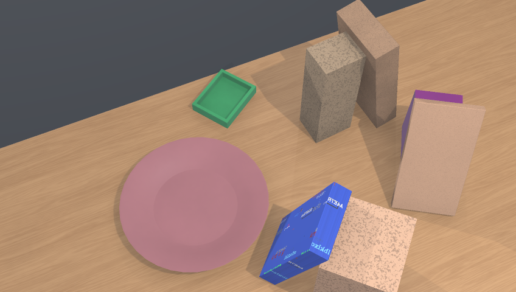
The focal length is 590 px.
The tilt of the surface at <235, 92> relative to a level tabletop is 0 degrees.
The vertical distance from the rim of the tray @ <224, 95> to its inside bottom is 1.2 centimeters.
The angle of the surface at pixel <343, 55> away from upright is 90 degrees.
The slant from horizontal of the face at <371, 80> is 79 degrees.
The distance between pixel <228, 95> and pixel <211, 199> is 20.1 centimeters.
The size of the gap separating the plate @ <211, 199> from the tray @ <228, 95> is 3.9 centimeters.
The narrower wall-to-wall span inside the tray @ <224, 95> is 6.1 centimeters.
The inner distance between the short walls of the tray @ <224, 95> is 7.9 centimeters.
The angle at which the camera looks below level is 59 degrees.
